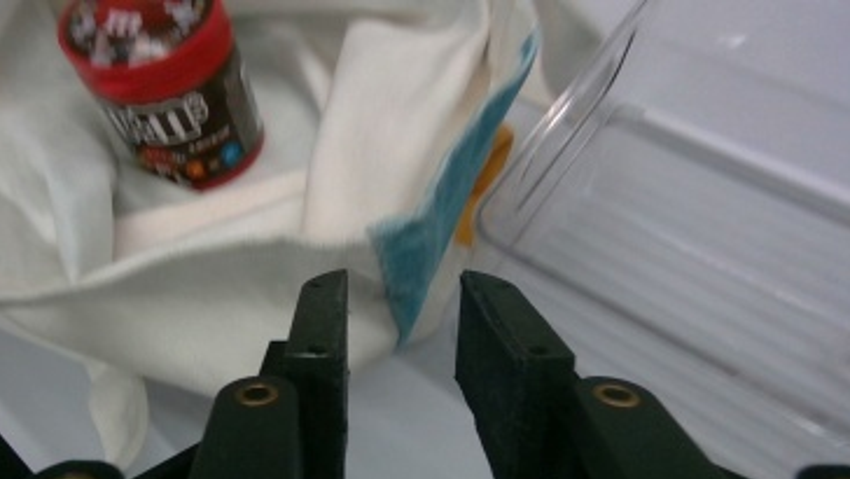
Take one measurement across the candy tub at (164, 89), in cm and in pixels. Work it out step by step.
Physical size ≈ 5.8 cm
Edge pixels: (101, 107), (242, 64)
Size in the image = √((242 − 101)² + (107 − 64)²) = 147 px
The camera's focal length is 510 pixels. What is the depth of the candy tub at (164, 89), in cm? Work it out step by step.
Distance = focal length × physical size ÷ size in the image = 510 × 5.8 ÷ 147 = 20.1 cm
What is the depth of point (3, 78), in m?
0.241
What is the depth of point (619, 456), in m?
0.058
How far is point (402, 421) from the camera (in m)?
0.188
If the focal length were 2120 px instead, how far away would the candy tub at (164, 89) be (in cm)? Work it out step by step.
Distance = focal length × physical size ÷ size in the image = 2120 × 5.8 ÷ 147 = 83.6 cm
